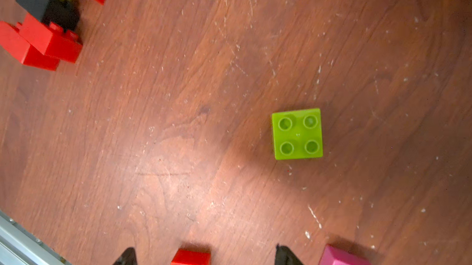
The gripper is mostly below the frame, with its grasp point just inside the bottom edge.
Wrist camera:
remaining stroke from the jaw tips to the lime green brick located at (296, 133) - 0.07 m
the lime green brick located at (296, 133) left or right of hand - right
